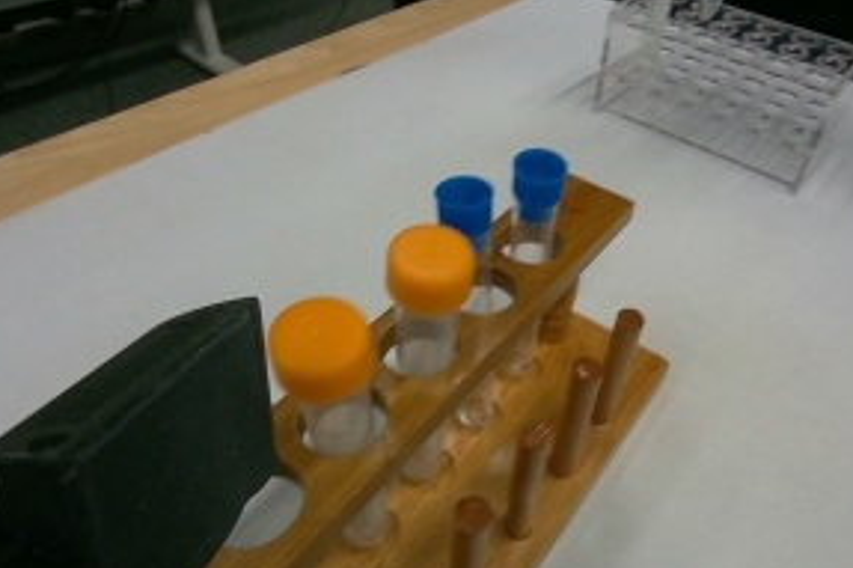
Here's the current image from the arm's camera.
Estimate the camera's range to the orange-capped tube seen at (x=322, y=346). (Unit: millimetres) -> 130
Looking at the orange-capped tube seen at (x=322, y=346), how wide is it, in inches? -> 0.7
